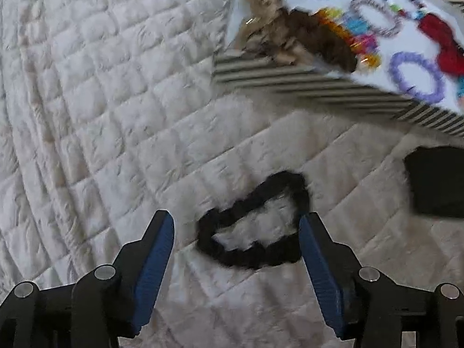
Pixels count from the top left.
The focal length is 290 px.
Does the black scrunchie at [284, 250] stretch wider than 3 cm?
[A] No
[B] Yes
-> B
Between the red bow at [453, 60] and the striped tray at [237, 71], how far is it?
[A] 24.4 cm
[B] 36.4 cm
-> A
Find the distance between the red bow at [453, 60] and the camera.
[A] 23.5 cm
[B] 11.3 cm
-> A
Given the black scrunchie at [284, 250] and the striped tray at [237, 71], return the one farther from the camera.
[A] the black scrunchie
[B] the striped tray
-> B
